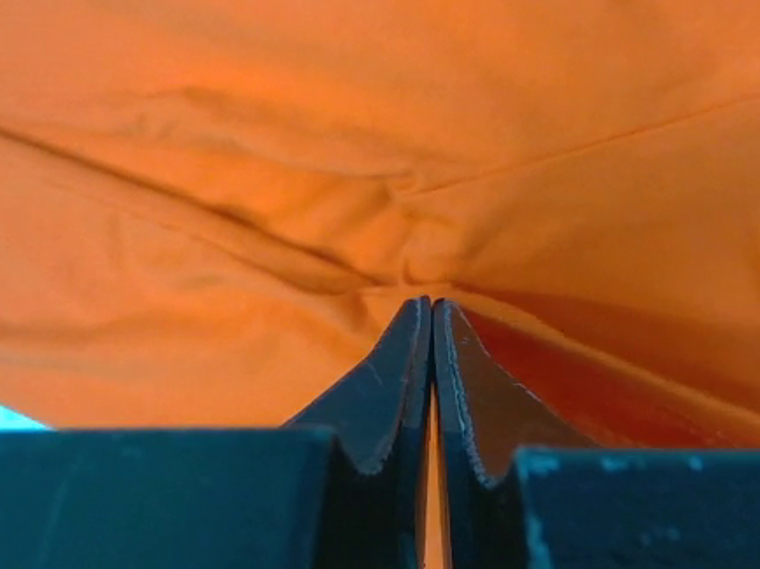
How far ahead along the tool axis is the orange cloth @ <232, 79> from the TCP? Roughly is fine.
I'd say 8 centimeters.

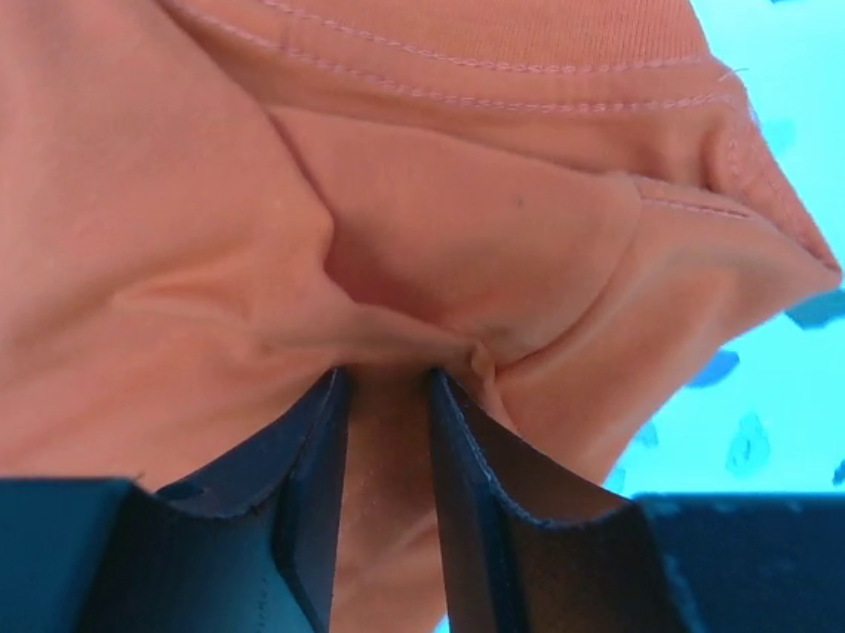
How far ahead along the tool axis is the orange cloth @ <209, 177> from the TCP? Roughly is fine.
I'd say 3 centimeters.

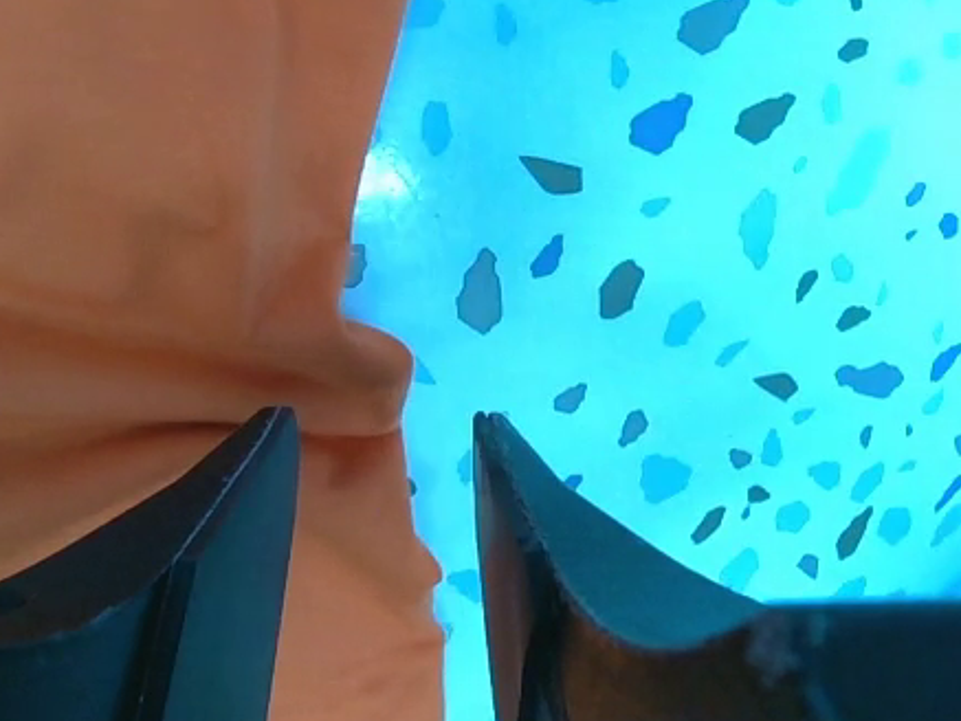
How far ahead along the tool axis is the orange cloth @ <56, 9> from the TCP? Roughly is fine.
I'd say 5 centimeters.

